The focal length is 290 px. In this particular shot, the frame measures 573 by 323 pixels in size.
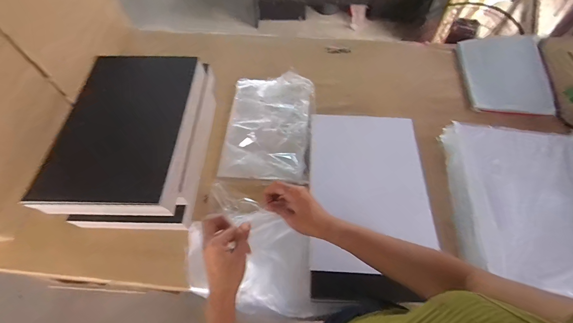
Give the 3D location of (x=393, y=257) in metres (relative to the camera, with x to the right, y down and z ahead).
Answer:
(0.158, 0.142, 0.429)

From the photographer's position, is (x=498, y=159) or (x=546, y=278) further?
(x=498, y=159)

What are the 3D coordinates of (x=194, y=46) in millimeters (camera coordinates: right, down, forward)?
(-354, -440, 1113)

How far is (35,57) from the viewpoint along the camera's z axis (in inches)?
28.71

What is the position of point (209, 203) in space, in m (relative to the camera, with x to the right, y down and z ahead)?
(-0.195, 0.105, 0.730)

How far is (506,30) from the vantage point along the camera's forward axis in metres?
1.144

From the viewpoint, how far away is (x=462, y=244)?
0.625 meters

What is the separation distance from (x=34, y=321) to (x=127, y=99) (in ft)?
5.014

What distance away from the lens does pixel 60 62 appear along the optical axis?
31.15 inches

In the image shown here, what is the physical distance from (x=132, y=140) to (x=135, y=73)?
0.180 metres

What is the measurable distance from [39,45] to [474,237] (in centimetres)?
113.8

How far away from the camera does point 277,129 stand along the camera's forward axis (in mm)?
811

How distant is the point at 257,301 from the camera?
1.930 ft

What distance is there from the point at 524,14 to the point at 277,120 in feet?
6.061

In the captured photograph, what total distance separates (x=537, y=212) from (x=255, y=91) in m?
0.763

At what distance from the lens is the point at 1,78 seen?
2.126 ft

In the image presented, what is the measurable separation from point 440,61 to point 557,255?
1.995 ft

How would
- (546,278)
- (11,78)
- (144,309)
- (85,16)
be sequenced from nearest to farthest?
(546,278)
(11,78)
(85,16)
(144,309)

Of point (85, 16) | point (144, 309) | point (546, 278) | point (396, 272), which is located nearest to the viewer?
point (396, 272)

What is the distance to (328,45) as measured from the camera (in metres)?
1.022

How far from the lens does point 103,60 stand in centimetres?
71.8

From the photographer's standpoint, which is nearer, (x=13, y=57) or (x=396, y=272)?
(x=396, y=272)
